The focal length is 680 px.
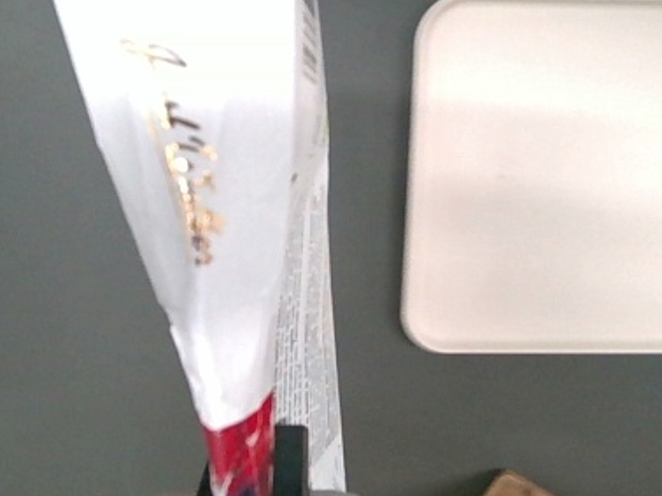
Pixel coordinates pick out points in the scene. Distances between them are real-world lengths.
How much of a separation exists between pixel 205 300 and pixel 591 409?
0.536 meters

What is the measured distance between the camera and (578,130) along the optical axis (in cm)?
50.1

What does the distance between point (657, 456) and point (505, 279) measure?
0.212 m

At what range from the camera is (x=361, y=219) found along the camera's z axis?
1.678 feet

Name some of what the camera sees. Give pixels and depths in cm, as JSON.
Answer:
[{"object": "pale cream tray", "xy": [634, 169], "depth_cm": 51.1}, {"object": "red cookie box", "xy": [202, 142], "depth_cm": 9.2}]

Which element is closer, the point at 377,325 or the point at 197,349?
the point at 197,349

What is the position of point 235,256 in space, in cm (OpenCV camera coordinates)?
(-1.4, 0.1, 9.8)

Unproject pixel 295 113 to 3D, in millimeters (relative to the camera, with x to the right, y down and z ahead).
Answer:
(-5, -19, 98)

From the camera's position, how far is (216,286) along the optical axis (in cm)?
9.7

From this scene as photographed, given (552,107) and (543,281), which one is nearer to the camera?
(552,107)

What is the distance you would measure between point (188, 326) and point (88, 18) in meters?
0.044

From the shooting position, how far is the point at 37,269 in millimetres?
508

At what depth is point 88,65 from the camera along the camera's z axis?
0.089m

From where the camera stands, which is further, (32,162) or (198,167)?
(32,162)

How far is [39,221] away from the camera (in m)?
0.498

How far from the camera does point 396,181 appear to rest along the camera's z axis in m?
0.505

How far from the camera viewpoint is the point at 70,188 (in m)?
0.493
